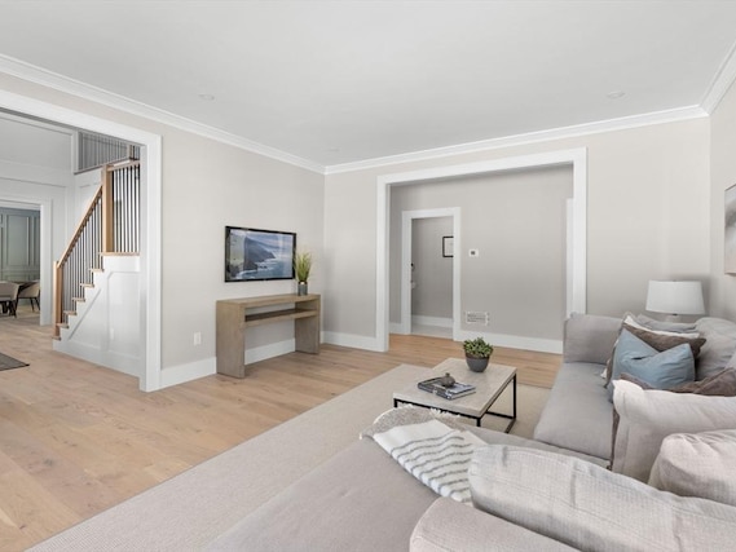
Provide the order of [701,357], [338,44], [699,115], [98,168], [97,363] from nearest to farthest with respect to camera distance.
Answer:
1. [701,357]
2. [338,44]
3. [699,115]
4. [97,363]
5. [98,168]

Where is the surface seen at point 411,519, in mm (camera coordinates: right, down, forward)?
(116, 646, 1071)

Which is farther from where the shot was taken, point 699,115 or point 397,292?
point 397,292

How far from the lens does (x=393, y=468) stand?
1340mm

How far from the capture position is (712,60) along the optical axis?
276cm

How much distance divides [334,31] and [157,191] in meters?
2.26

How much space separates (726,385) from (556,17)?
2.04 metres

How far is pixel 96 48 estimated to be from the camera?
2.56 metres

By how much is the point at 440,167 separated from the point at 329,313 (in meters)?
2.53

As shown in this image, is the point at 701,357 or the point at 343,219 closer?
the point at 701,357

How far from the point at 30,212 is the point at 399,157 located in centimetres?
1035

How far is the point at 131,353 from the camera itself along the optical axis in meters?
4.21

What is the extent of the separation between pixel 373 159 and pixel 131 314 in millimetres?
3413

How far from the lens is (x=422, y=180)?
5.08 metres

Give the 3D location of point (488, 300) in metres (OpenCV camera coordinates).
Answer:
(1.74, 0.36, 5.87)

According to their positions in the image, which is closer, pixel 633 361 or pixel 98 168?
pixel 633 361

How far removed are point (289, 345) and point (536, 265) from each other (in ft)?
11.4

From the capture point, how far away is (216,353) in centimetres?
424

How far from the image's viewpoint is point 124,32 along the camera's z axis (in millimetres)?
2394

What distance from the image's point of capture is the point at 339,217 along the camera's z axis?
18.8 ft

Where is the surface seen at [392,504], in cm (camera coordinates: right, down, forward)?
(7, 65, 114)

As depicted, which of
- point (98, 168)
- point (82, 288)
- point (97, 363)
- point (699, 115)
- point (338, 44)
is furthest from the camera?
point (98, 168)

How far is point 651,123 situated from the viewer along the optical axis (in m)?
3.77
